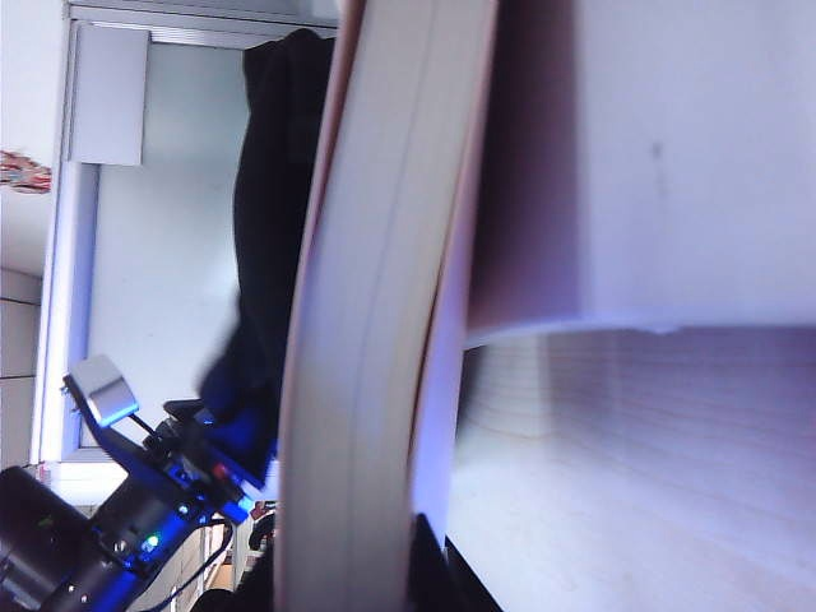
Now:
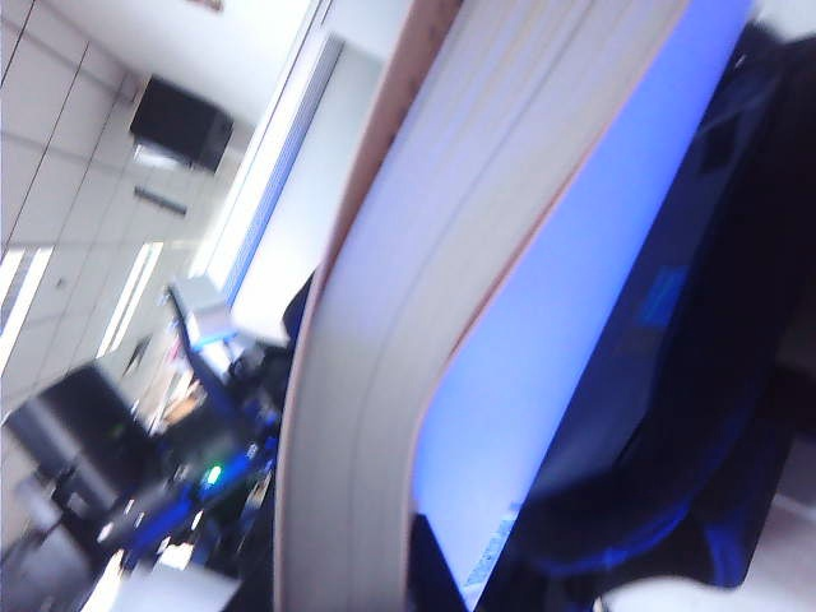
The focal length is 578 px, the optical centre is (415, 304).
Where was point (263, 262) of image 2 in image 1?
hidden
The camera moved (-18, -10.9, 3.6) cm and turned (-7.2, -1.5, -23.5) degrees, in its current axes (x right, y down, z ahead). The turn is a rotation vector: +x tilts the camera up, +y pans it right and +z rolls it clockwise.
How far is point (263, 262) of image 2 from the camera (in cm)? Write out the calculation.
In image 1: hidden, so can't triangulate
Estimated depth ≈ 69.1 cm
